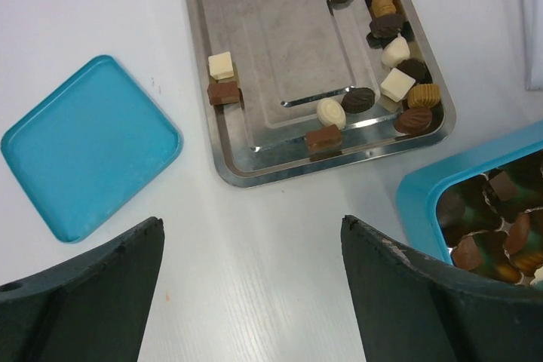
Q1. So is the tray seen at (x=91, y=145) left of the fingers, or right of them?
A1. left

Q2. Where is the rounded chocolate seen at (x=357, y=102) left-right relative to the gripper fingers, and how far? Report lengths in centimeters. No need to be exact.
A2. right 11 cm

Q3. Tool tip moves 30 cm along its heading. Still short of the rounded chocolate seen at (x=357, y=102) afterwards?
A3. no

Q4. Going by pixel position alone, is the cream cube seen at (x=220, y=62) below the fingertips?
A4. no

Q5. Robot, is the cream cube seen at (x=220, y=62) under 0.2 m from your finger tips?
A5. no

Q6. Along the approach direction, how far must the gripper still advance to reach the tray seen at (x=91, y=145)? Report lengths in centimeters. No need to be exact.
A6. about 21 cm

